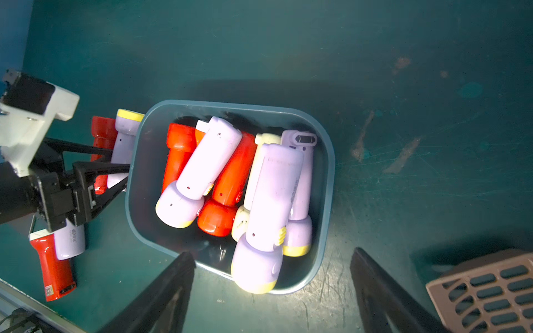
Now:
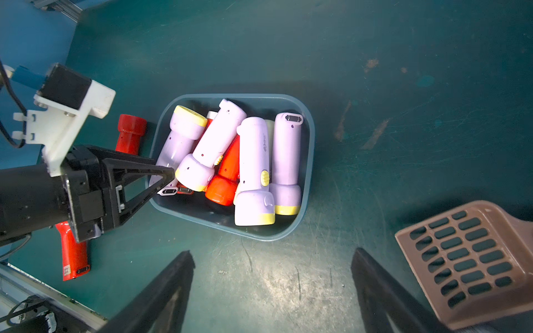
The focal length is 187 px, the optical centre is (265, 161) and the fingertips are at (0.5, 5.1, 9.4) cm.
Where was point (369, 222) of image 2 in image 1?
[391, 260]
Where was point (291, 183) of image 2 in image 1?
[300, 217]
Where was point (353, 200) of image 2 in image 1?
[372, 233]
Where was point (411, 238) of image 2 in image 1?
[445, 288]
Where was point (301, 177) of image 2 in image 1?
[314, 209]
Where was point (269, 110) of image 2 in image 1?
[273, 123]
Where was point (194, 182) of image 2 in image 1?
[179, 220]
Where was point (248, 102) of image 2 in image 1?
[246, 114]
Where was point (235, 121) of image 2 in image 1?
[228, 145]
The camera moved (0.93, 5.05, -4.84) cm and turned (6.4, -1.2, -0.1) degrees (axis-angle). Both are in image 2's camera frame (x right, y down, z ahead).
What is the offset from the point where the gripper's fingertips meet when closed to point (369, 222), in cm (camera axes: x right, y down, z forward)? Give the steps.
Match in image 1: (391, 260)
Lens distortion: small
Corrected for the turn = (391, 260) rotated by (-6.4, 1.2, 0.1) degrees = (406, 291)
Shift in y = 291 - 222 = 69 px
Pixels from centre = 291 - 161 = 130 px
Depth = (focal length * move down - pixels from centre * move ahead) / shift = (187 * 5.05 - 130 * (-4.84)) / 69 = (944.35 - (-629.2)) / 69 = 1573.55 / 69 = 22.8 cm
Right of the camera ~ 12.7 cm
Down from the camera ~ 7.0 cm
From the fingertips = (right, down, depth) - fingertips = (12.7, 7.0, 22.8) - (0.5, 5.1, 9.4) = (12.2, 1.9, 13.4) cm
If I closed now, would that point be between the fingertips? no
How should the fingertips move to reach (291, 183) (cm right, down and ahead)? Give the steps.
Match in image 1: (300, 217)
Lens distortion: small
Corrected for the turn = (300, 217) rotated by (-6.4, 1.2, 0.1) degrees = (305, 241)
Shift in y = 241 - 183 = 58 px
Pixels from centre = 241 - 161 = 80 px
Depth = (focal length * move down - pixels from centre * move ahead) / shift = (187 * 5.05 - 80 * (-4.84)) / 58 = (944.35 - (-387.2)) / 58 = 1331.55 / 58 = 23.0 cm
Right of the camera ~ 3.2 cm
Down from the camera ~ 2.5 cm
From the fingertips = (right, down, depth) - fingertips = (3.2, 2.5, 23.0) - (0.5, 5.1, 9.4) = (2.7, -2.6, 13.6) cm
If I closed now, would that point be between the fingertips? no
